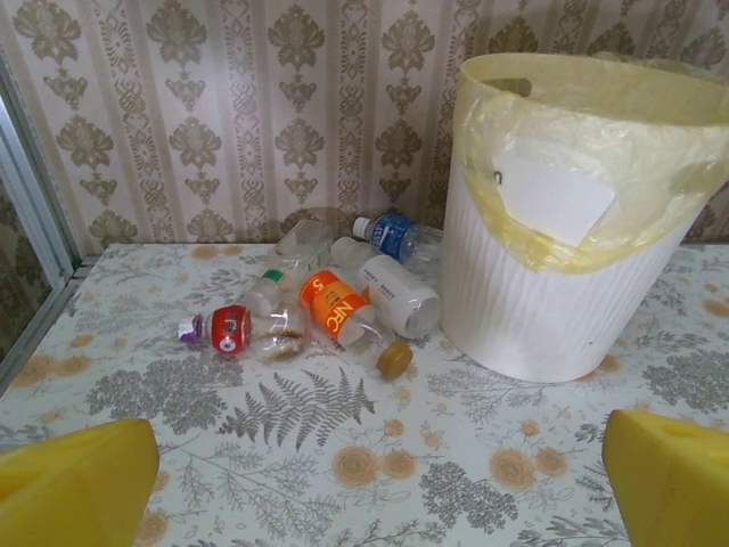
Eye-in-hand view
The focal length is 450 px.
The spot at <691, 213> and the spot at <390, 41>: which of them is farther from the lens? Answer: spot at <390, 41>
Is the distance from the camera to the spot at <39, 419> greater than the distance to the spot at <289, 96>? Answer: No
Tell me if the spot at <369, 73> is nearer to the camera than 290 mm. Answer: No
what's the real distance the spot at <358, 392> to the spot at <289, 96>
(in millimeters) Digits only. Answer: 389
the camera and the spot at <232, 352> more than 1100 mm apart? Answer: No
Estimate depth: the spot at <358, 392>. (in millimeters) Digits only. Answer: 477
Please determine how far apart the spot at <390, 41> and the spot at <39, 419> are. (in millimeters) Digits only. Answer: 575
what is distance between the spot at <369, 73> and the spot at <232, 352>
(in millimeters) Digits only. Answer: 392
